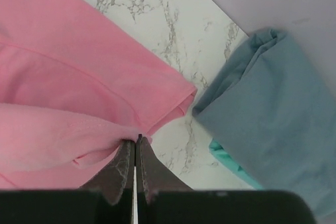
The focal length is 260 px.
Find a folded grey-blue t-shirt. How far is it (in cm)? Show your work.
Position in the image: (279, 112)
Edges: (228, 60), (335, 211)
Size in pixels = sqrt((335 - 228)^2 + (211 - 60)^2) = 185 px
Physical size ≈ 24.8 cm
Distance = focal length * physical size / size in pixels = 260 * 24.8 / 185 = 34.9 cm
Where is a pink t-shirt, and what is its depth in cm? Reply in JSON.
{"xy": [28, 79], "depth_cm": 28.7}
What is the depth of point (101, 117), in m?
0.315
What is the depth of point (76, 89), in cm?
30.6
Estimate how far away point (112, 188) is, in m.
0.077
